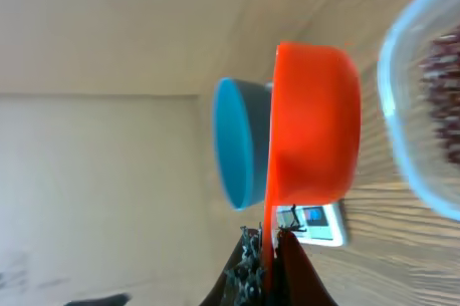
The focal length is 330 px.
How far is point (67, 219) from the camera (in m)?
0.976
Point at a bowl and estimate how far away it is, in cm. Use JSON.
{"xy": [232, 141], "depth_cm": 48.8}
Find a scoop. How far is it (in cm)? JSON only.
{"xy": [316, 124], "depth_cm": 9.9}
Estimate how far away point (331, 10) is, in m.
0.367
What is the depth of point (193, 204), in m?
1.161
